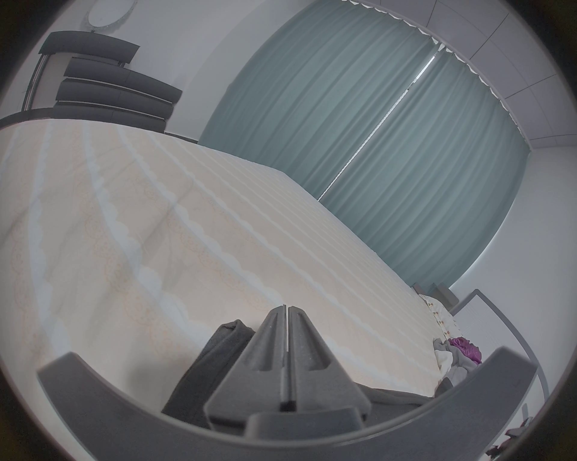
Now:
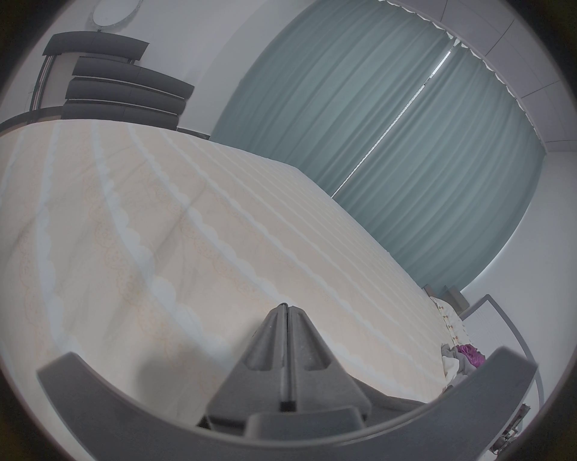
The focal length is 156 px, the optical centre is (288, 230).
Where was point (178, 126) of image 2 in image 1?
[166, 130]
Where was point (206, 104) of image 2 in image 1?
[193, 109]
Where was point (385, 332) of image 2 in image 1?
[374, 325]
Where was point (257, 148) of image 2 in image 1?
[244, 153]
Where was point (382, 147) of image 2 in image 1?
[366, 151]
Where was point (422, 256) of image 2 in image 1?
[409, 255]
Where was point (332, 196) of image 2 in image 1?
[318, 199]
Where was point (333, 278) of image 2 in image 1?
[319, 273]
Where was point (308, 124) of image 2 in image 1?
[294, 129]
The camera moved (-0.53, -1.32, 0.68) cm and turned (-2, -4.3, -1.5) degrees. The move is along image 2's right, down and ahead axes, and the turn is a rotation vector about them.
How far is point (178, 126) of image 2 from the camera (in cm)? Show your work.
Match in image 1: (166, 130)
Lens distortion: too large to triangulate
Depth by eye ≈ 130.6 cm
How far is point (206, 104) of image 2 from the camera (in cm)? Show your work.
Match in image 1: (193, 109)
Lens distortion: too large to triangulate
Depth by eye ≈ 130.8 cm
